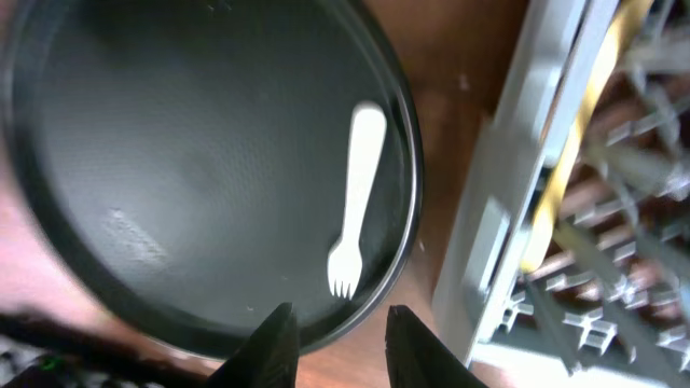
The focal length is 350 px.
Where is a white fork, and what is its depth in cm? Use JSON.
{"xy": [368, 129], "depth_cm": 25.8}
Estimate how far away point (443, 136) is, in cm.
25.3
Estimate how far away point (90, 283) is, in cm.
35.7
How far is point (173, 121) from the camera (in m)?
0.294
